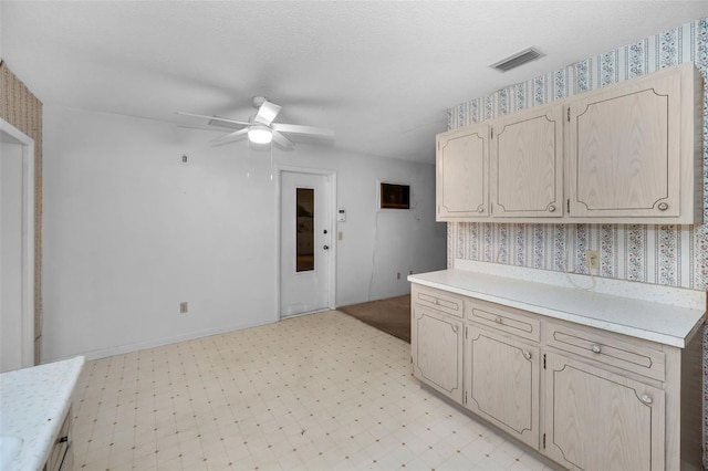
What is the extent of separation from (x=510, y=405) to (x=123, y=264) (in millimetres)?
3463

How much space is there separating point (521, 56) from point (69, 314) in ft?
13.7

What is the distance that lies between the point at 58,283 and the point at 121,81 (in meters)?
1.89

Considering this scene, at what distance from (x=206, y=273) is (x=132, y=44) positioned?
7.50 feet

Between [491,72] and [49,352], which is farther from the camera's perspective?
[49,352]

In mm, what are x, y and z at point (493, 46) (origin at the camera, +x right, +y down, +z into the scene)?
(828, -1117, 1858)

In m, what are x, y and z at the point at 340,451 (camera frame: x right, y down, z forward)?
(-0.08, 1.24, 1.79)

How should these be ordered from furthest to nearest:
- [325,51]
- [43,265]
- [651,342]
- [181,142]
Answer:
[181,142]
[43,265]
[325,51]
[651,342]

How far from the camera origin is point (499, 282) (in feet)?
7.45

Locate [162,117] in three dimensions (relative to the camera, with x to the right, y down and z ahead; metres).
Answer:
(-1.89, -1.16, 3.09)

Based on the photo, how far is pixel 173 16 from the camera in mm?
1569

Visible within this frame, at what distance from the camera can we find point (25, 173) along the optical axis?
2.34 m

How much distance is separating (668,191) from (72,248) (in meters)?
4.30

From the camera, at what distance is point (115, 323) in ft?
9.96

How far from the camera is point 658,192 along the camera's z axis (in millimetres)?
1528

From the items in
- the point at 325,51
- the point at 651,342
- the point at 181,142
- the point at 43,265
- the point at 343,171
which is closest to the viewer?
the point at 651,342

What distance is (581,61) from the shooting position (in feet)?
6.66

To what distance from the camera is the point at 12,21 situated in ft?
5.25

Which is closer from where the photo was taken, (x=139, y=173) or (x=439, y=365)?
(x=439, y=365)

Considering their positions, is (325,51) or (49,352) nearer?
(325,51)

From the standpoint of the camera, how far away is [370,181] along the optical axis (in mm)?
4773

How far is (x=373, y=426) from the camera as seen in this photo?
200cm

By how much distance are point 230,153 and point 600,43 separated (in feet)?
11.0
